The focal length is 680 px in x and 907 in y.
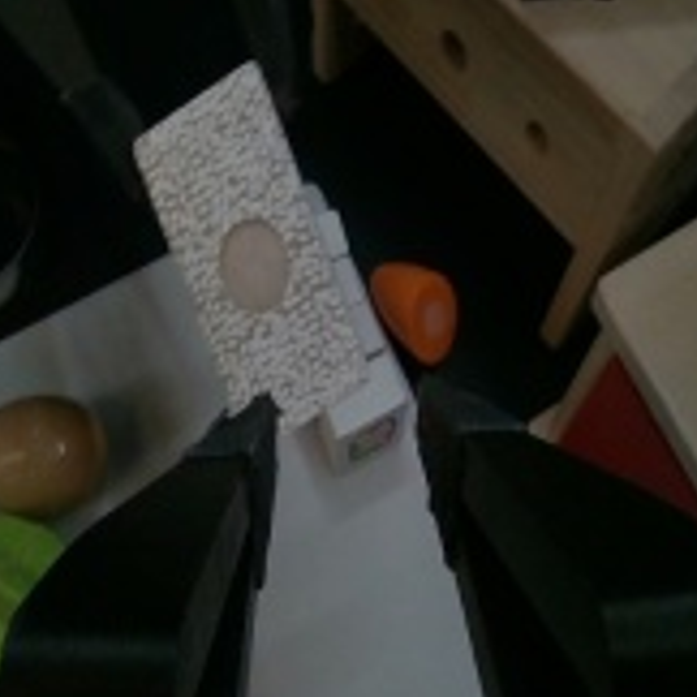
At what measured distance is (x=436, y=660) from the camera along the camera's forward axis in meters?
0.32

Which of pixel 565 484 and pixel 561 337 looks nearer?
pixel 565 484

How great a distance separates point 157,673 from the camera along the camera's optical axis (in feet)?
0.23

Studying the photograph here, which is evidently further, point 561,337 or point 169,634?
point 561,337

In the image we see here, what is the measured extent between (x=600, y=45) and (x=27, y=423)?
0.836 ft

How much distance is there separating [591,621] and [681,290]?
170mm

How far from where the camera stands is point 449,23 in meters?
0.26

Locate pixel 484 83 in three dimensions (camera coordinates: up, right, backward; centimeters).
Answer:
(7.7, 5.3, -26.5)

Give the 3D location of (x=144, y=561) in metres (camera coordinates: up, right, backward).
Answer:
(-0.020, -0.025, -0.083)

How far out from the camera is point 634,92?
227mm

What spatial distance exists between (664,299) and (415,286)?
11.4 centimetres

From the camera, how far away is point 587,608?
7.7cm

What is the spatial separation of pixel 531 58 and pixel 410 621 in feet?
0.64

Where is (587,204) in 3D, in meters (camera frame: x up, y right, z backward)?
(0.041, 0.090, -0.258)

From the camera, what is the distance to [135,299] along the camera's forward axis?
14.40 inches

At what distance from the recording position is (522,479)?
0.327 feet

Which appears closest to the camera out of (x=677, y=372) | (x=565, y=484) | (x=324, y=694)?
(x=565, y=484)

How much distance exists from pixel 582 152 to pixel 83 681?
0.736 ft

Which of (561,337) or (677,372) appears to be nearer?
(677,372)

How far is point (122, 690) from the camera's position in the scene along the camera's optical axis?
6.9 centimetres

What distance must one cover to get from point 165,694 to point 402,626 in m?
0.27

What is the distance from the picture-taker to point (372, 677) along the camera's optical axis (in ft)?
1.02

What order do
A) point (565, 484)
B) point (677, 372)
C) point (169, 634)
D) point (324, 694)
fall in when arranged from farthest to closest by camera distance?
point (324, 694) → point (677, 372) → point (565, 484) → point (169, 634)
